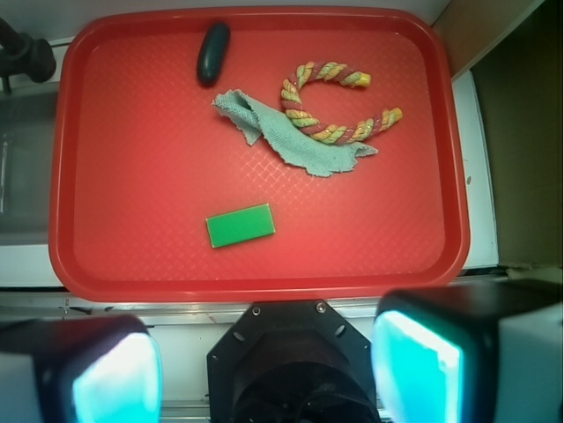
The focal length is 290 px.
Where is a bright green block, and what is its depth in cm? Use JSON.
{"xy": [239, 226], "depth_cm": 26.7}
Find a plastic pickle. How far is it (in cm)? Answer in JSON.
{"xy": [212, 52], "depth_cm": 27.0}
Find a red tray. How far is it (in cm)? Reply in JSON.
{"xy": [141, 194], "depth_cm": 27.4}
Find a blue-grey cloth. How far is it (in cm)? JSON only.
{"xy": [291, 132], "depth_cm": 26.3}
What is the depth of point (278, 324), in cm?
25.5
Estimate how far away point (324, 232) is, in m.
0.275
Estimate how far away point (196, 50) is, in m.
0.286
